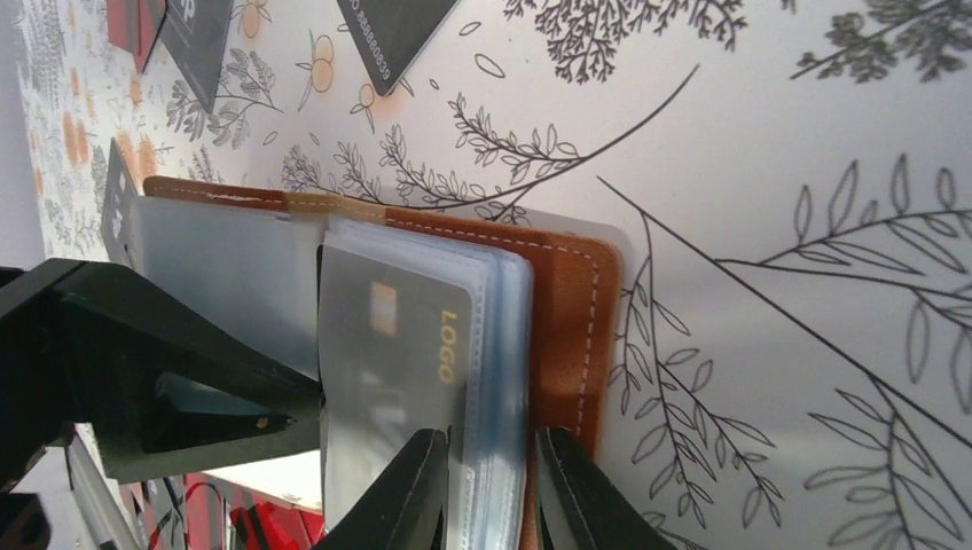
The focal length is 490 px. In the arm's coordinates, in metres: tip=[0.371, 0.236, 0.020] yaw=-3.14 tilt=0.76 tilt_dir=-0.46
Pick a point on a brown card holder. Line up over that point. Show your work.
Brown card holder: pixel (575, 262)
Where the gripper would land: (515, 444)
Gap right in the image ≈ 0.011 m
Gap up in the image ≈ 0.037 m
Image right, in the arm's axes = (cos(yaw), sin(yaw)) = (cos(-3.14), sin(-3.14)) = (-1.000, -0.002)
Image up, in the arm's axes = (-sin(yaw), cos(yaw)) = (0.002, -1.000)
Move = gap right * image right + gap up * image up = 0.011 * (-1.000, -0.002) + 0.037 * (0.002, -1.000) = (-0.011, -0.037) m
New position = tip + move = (0.371, 0.236) + (-0.011, -0.037) = (0.360, 0.199) m
Length of the move = sqrt((-0.011)^2 + (-0.037)^2) = 0.039 m
Already lined up (within 0.02 m)? 0.039 >= 0.02, so no
